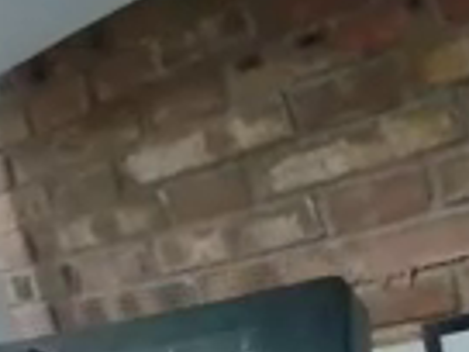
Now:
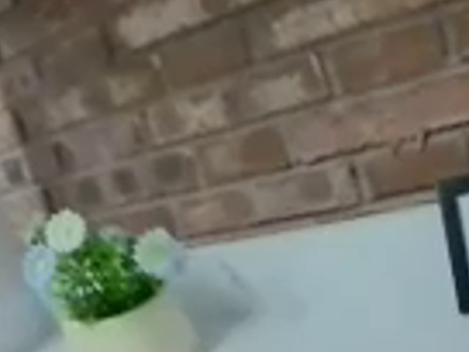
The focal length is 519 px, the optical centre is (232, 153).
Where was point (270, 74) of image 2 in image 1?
[268, 213]
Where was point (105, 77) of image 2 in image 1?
[114, 208]
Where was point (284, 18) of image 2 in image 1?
[281, 164]
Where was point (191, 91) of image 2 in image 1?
[195, 226]
